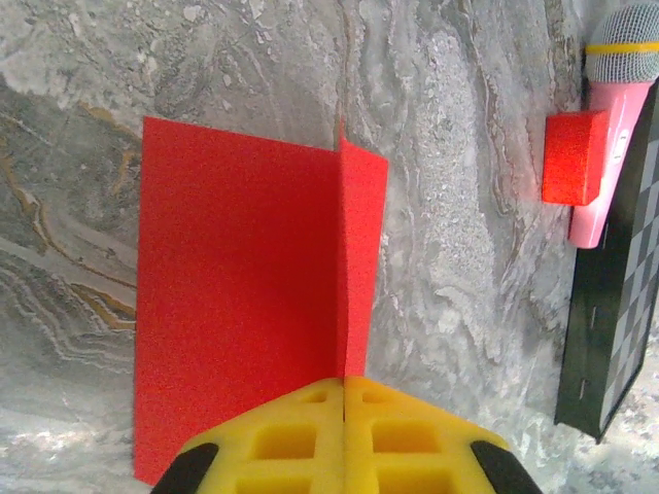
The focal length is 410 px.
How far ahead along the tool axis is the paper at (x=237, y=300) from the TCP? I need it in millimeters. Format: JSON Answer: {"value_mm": 32}
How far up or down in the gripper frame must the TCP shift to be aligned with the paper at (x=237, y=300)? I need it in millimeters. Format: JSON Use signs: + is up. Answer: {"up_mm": 6}
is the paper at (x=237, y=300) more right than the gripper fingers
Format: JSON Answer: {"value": false}
